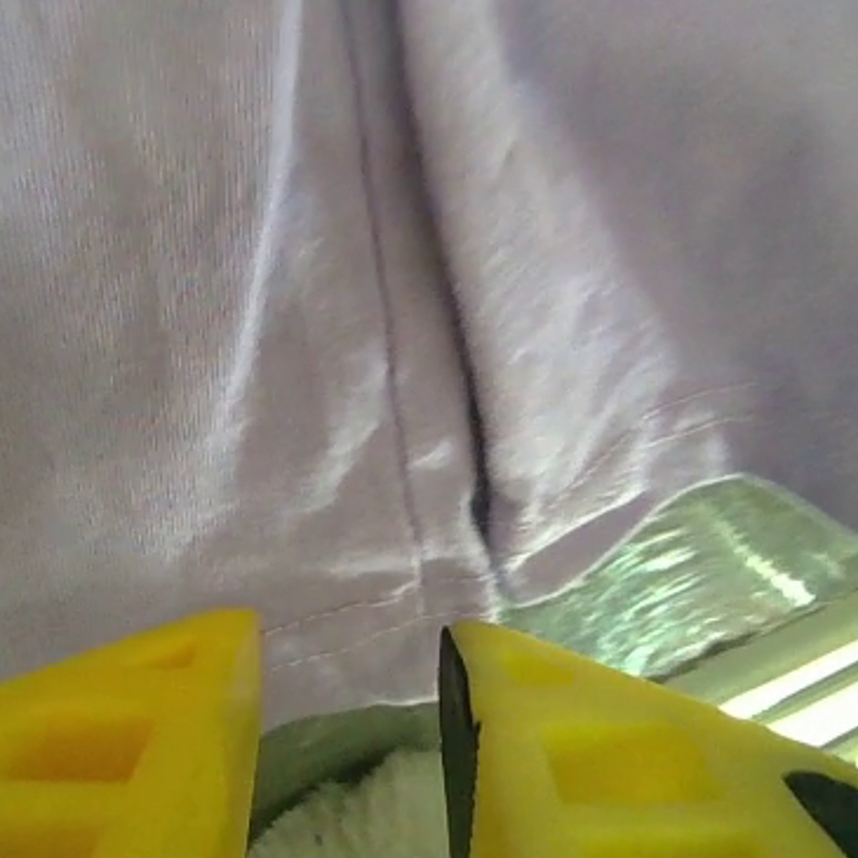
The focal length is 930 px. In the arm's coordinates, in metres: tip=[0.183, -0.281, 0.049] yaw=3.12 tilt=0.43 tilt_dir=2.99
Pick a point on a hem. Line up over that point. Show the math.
Hem: at (372, 657)
Spot straight below the gripper: (233, 468)
Gap right in the picture: about 0.019 m
Gap up in the picture: about -0.044 m
Picture right, in the arm's axes = (cos(yaw), sin(yaw)) = (cos(3.12), sin(3.12)) = (-1.000, 0.022)
Picture up, in the arm's axes = (-sin(yaw), cos(yaw)) = (-0.022, -1.000)
Move = gap right * picture right + gap up * picture up = 0.019 * (-1.000, 0.022) + (-0.044) * (-0.022, -1.000) = (-0.018, 0.044) m
New position = tip + move = (0.183, -0.281) + (-0.018, 0.044) = (0.165, -0.237) m
Length of the move = sqrt((-0.018)^2 + 0.044^2) = 0.048 m
Lined up already (within 0.02 m)? 0.048 >= 0.02, so no
